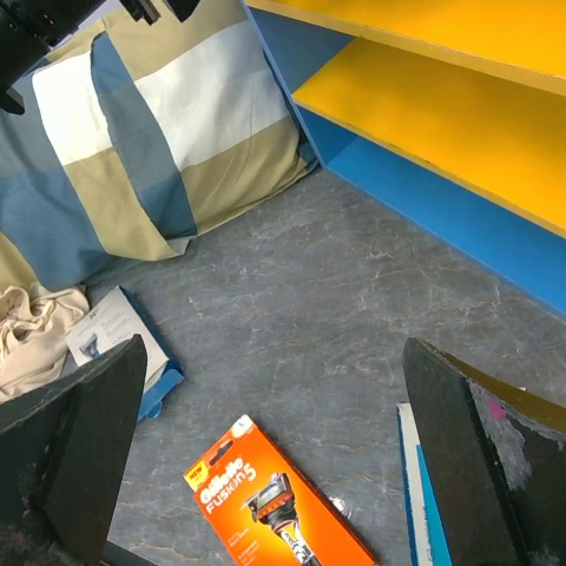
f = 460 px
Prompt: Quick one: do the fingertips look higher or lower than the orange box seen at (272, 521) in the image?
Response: higher

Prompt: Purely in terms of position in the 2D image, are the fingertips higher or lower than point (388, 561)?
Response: higher

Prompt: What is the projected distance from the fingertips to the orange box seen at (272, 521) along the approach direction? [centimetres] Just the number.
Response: 3.2

